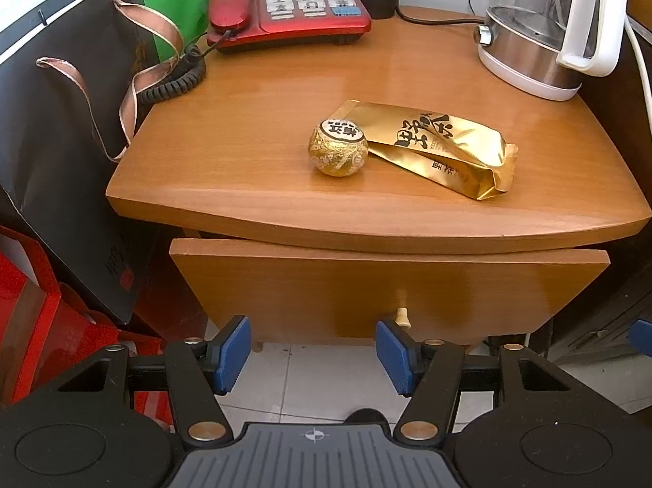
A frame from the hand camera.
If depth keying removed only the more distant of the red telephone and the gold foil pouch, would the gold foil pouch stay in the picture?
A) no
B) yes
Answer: B
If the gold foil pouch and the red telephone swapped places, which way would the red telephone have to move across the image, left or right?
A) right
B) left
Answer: A
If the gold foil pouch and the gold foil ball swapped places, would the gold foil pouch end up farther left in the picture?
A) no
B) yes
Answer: B
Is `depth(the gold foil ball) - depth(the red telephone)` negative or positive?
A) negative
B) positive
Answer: A
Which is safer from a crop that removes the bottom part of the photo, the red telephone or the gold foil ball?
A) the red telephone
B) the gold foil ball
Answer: A
